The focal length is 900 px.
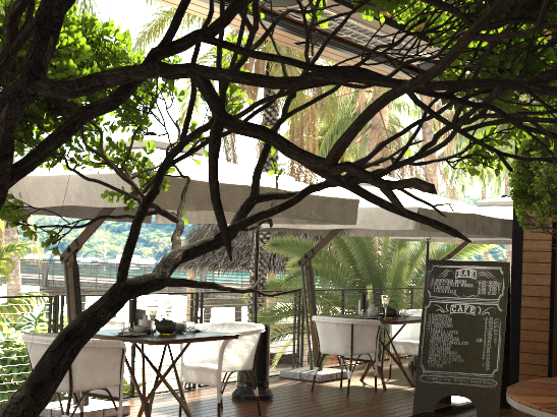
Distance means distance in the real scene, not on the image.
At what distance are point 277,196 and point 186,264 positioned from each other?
24.9m

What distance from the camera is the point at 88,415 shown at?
7269 mm

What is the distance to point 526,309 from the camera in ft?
30.3

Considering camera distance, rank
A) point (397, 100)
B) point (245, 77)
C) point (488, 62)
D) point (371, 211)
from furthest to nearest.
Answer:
point (397, 100) > point (371, 211) > point (488, 62) > point (245, 77)

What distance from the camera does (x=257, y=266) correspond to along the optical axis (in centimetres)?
867

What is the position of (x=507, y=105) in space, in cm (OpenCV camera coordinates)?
(55, -25, 216)

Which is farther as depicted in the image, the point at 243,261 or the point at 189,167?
the point at 243,261

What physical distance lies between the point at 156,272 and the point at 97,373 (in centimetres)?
466

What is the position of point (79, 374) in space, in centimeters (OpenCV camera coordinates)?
(-136, 115, 623)

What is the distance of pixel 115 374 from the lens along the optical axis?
6.49m

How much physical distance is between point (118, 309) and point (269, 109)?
15400mm

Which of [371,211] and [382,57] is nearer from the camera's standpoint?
[382,57]

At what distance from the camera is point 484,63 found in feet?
7.03

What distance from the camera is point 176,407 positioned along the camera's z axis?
8.06m

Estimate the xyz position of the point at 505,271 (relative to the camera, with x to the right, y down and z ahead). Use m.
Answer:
(2.05, 0.56, 8.04)

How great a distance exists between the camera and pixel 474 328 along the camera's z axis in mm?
7981

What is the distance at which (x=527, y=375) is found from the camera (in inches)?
361

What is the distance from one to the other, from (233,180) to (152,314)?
1299 mm

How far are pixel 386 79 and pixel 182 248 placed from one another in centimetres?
129

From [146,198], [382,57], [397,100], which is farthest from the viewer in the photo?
[397,100]

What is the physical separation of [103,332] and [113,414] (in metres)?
0.84

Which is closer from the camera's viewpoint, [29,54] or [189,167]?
[29,54]

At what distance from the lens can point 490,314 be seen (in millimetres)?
7964
